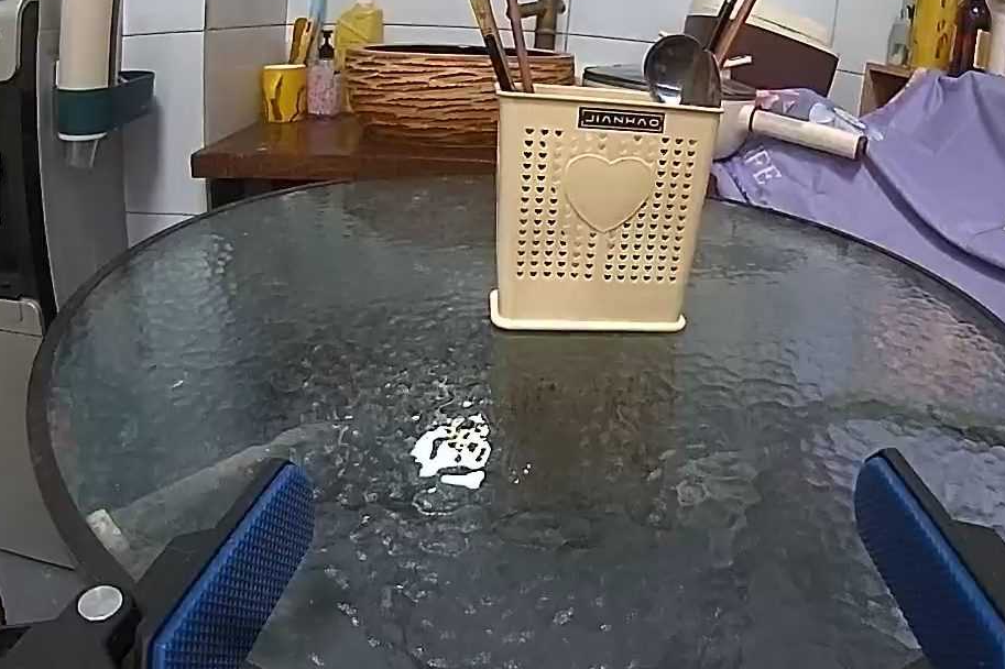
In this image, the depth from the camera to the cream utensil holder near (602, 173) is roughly 41.9 cm.
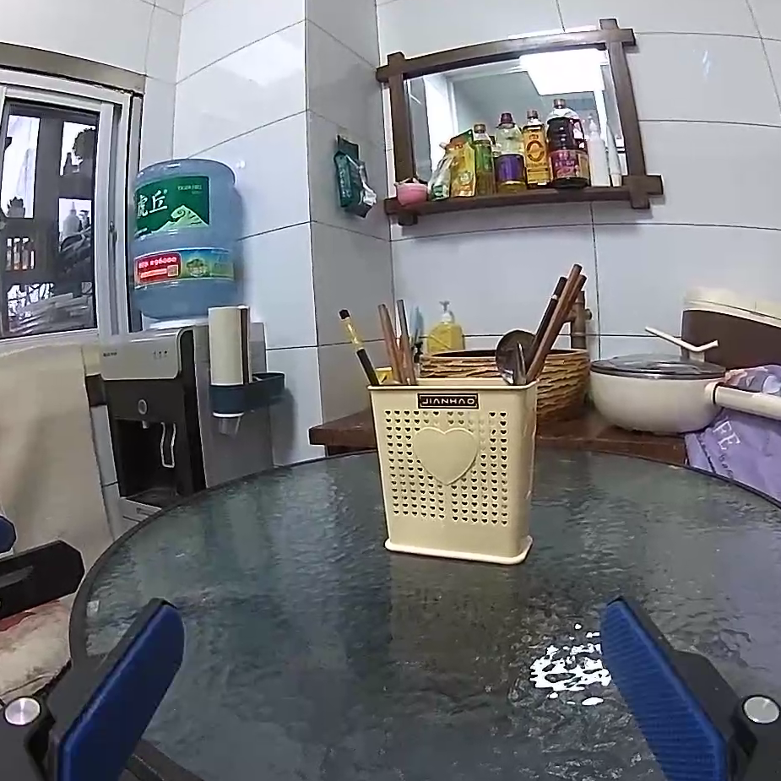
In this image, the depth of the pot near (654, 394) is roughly 84.0 cm.
